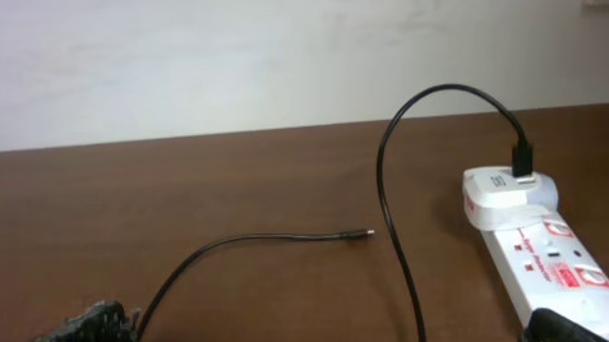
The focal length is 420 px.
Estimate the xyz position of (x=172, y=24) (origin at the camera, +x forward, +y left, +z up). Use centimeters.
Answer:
(56.8, 17.5, 19.6)

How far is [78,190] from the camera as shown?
534 millimetres

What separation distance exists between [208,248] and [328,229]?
0.115 m

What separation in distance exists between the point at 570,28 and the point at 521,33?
6.3 centimetres

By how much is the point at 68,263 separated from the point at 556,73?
635mm

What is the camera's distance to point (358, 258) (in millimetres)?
358

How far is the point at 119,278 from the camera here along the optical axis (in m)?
0.377

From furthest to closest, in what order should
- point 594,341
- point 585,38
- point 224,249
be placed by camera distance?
point 585,38
point 224,249
point 594,341

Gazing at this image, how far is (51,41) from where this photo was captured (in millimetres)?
590

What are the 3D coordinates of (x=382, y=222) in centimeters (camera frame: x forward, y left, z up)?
(39.9, -7.6, -5.0)

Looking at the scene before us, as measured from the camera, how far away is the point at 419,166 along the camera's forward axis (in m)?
0.481

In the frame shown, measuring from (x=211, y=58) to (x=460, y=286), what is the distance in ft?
1.454

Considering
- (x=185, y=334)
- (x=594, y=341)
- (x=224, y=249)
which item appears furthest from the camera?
(x=224, y=249)

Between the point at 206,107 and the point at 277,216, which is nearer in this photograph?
the point at 277,216

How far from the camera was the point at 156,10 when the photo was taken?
0.560 meters

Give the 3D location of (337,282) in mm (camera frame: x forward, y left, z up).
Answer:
(337, -28, -91)

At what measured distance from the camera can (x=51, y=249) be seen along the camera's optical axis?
430 mm

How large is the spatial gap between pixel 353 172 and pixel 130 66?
355 mm

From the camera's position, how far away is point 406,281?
32.7cm

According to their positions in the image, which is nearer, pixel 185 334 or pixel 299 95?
pixel 185 334

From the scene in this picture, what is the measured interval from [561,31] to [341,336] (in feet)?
1.629

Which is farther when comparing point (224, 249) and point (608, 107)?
point (608, 107)

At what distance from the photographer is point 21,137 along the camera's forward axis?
2.194ft
